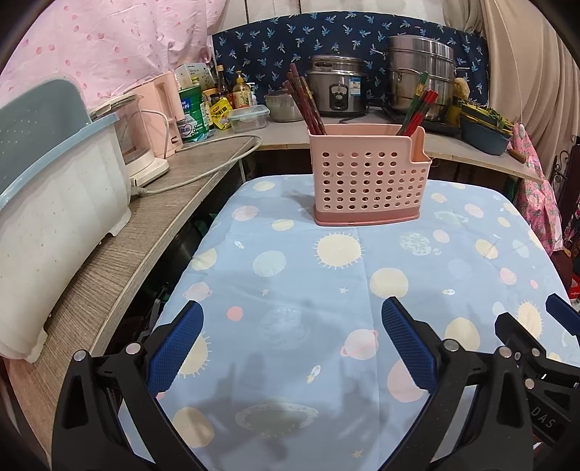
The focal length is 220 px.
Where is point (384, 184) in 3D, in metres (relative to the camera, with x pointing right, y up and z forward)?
(0.135, 0.072, 0.295)

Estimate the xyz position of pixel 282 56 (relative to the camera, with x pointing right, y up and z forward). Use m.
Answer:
(-0.041, 0.881, 0.838)

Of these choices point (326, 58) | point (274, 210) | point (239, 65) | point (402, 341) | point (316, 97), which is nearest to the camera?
point (402, 341)

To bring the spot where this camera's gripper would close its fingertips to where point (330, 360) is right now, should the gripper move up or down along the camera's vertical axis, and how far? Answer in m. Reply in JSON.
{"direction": "down", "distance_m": 0.089}

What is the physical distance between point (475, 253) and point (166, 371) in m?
0.387

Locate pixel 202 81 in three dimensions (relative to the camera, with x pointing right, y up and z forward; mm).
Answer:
(-427, 742, 826)

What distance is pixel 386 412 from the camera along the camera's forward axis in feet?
0.462

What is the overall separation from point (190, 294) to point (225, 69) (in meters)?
1.174

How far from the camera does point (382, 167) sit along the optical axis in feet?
0.908

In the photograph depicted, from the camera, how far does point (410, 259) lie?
0.896 ft

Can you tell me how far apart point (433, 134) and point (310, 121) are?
620 millimetres

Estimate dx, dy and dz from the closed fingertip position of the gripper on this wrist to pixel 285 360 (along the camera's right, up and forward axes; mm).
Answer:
(-5, -90, 67)

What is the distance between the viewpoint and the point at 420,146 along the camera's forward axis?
298 millimetres

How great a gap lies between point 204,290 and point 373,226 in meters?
0.265

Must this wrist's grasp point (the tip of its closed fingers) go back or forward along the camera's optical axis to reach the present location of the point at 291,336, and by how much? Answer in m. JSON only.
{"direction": "forward", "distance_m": 0.086}

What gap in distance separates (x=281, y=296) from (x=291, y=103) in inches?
27.82

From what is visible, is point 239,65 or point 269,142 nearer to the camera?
point 269,142

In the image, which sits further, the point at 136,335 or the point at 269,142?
the point at 269,142

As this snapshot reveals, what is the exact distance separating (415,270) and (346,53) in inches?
40.91

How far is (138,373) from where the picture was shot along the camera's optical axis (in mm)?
50

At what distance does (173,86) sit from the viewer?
426 mm

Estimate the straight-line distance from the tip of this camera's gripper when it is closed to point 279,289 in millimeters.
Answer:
139

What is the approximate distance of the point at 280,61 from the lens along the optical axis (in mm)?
861

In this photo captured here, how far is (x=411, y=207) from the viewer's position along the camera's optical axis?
32.7 centimetres

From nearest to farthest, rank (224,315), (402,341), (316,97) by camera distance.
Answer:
(402,341) < (224,315) < (316,97)

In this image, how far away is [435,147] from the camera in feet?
1.698

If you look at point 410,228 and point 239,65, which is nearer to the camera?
point 410,228
